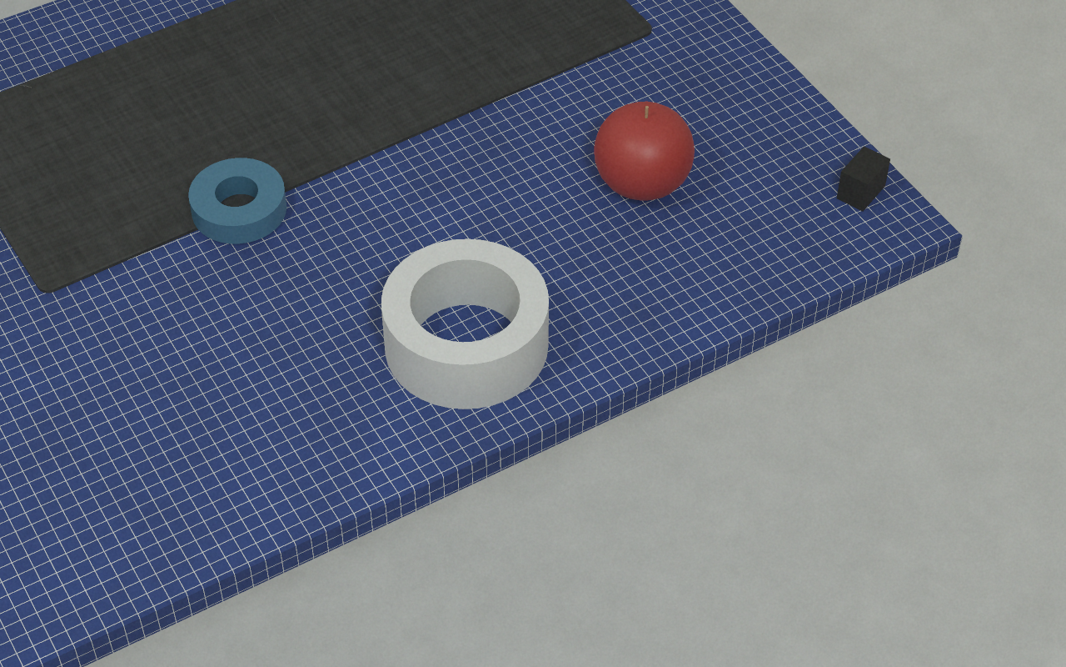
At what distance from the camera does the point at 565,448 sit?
7.580 ft

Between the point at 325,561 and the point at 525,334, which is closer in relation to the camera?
the point at 525,334

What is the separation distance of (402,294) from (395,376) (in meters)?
0.058

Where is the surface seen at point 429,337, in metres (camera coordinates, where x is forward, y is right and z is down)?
(1.370, -0.071, 0.003)

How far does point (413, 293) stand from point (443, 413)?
0.285 feet

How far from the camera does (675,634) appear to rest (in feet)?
7.051

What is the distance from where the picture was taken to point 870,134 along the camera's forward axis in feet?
8.687

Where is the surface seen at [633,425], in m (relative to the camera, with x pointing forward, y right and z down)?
(2.333, 0.116, 0.107)

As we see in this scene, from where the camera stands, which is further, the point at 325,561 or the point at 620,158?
the point at 325,561

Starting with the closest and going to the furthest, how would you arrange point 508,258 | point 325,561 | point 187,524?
point 187,524, point 508,258, point 325,561

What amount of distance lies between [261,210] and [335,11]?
24.9 centimetres

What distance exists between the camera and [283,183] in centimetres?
150.3

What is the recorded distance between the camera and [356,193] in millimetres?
1526

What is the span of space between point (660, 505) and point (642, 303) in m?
0.835

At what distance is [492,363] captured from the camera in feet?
4.461

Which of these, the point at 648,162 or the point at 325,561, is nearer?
the point at 648,162

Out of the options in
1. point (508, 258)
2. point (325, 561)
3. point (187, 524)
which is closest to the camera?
point (187, 524)

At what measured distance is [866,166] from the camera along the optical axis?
1.505 m

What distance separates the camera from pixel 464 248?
142.4 cm

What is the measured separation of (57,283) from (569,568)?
88.5 centimetres

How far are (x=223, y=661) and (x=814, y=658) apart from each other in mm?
624

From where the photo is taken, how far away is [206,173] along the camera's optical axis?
150.9 centimetres

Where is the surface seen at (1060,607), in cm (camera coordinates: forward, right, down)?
(217.3, 56.9, 29.5)
